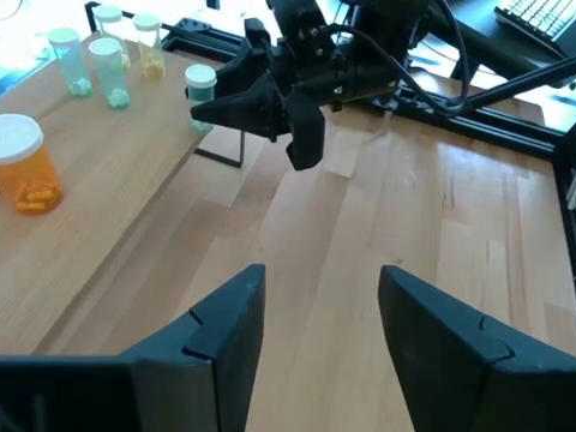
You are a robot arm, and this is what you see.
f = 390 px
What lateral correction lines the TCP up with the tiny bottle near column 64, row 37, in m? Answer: 0.209 m to the left.
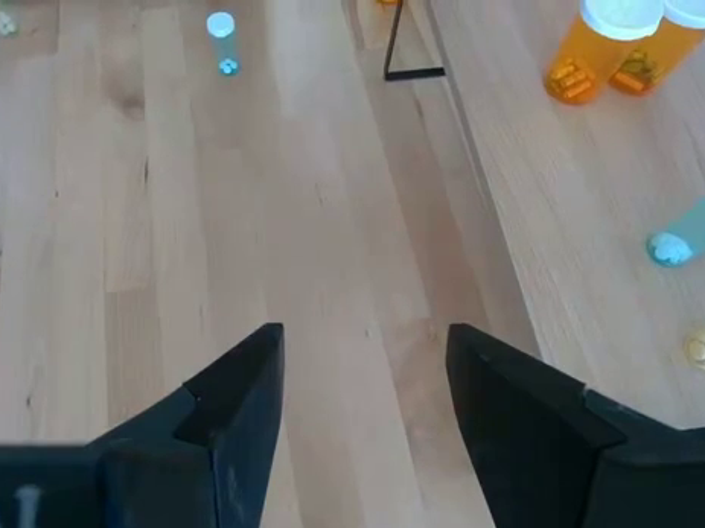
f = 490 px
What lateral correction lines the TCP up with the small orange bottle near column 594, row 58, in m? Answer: 0.171 m to the right.
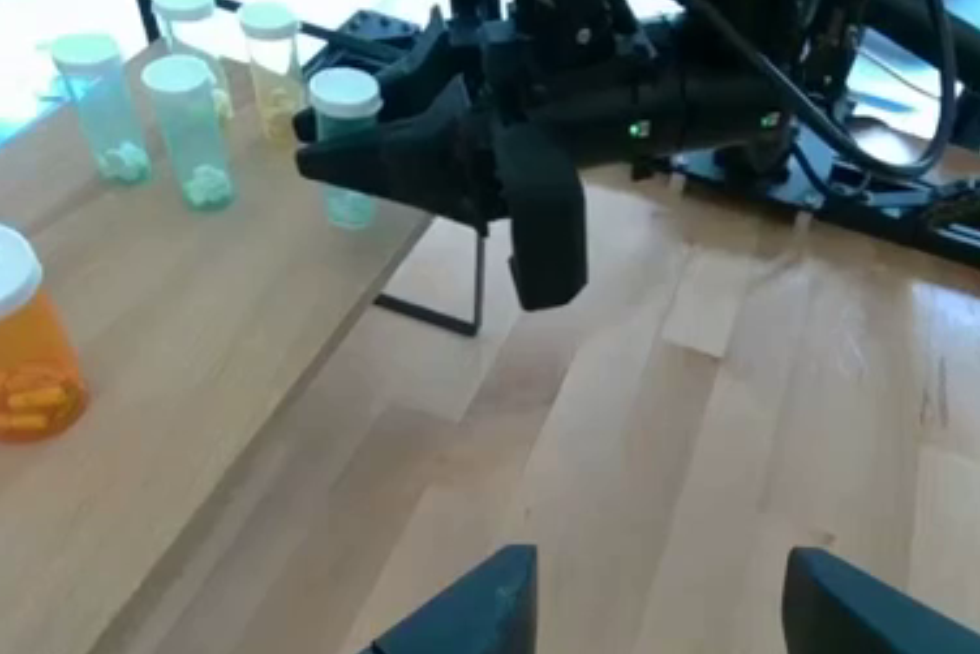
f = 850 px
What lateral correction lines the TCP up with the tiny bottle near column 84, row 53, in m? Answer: 0.212 m to the left.
